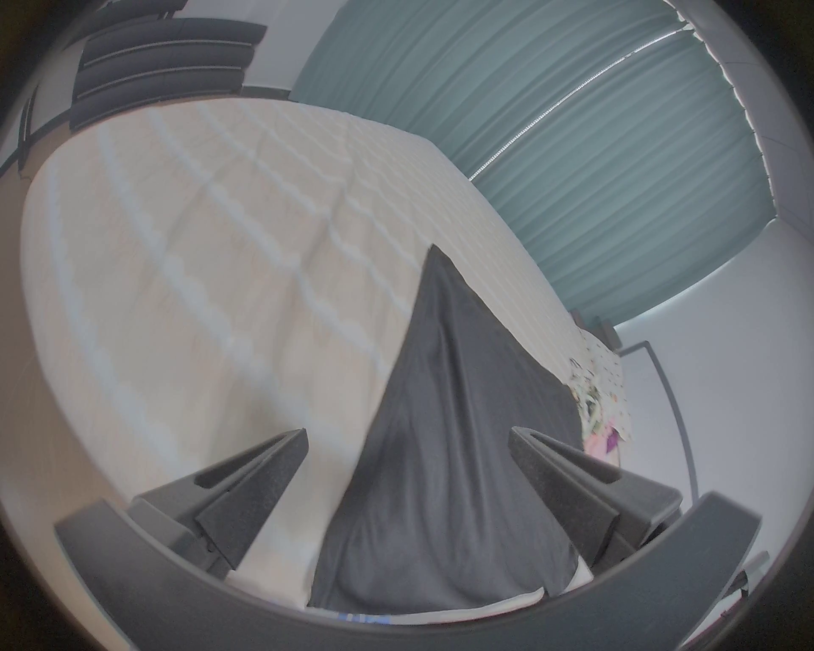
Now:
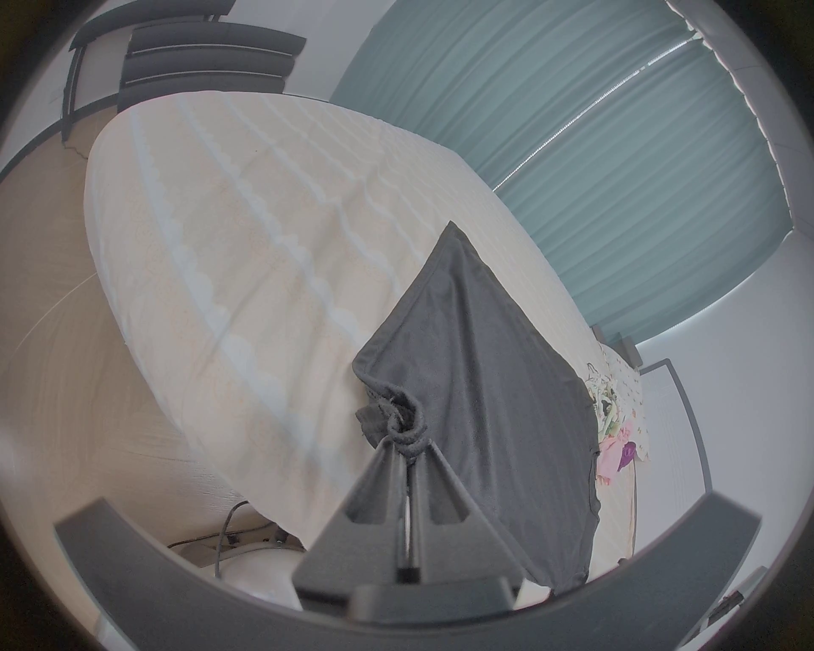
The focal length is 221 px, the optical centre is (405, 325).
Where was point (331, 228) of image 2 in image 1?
[292, 305]
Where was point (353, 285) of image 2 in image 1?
[329, 382]
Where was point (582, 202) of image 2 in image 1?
[562, 189]
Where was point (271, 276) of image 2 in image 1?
[232, 405]
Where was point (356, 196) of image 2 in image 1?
[320, 240]
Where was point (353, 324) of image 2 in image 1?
[338, 435]
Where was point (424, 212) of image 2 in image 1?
[402, 237]
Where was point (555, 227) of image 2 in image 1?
[534, 214]
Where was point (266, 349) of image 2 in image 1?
hidden
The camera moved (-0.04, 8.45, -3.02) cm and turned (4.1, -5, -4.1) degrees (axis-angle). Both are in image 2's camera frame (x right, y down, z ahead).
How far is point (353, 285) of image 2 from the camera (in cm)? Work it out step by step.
Match in image 1: (329, 382)
Lens distortion: small
With the camera's turn undone = (329, 382) rotated by (-4.1, 5, 4.1) degrees = (344, 393)
Disparity in y = 393 - 285 = 108 px
Pixels from centre = 393 - 325 = 68 px
Depth = (focal length * move down - pixels from centre * move ahead) / disparity = (221 * 8.45 - 68 * (-3.02)) / 108 = (1867.45 - (-205.36)) / 108 = 2072.81 / 108 = 19.2 cm
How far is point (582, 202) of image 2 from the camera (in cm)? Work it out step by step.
Match in image 1: (562, 189)
Lens distortion: too large to triangulate
Depth: about 108.5 cm
